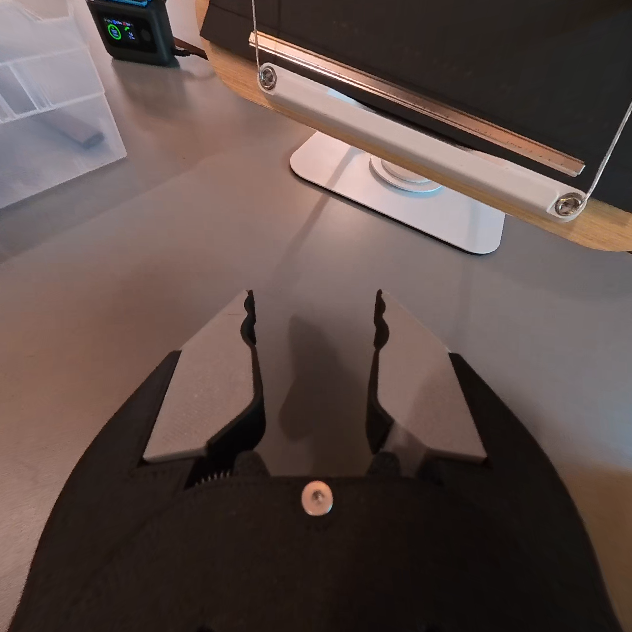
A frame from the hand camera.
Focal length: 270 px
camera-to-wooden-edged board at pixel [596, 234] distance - 16.1 cm.
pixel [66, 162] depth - 21.7 cm.
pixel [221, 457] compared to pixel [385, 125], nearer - Pixel [221, 457].
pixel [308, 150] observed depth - 28.8 cm.
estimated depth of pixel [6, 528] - 12.0 cm.
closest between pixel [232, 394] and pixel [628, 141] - Pixel [232, 394].
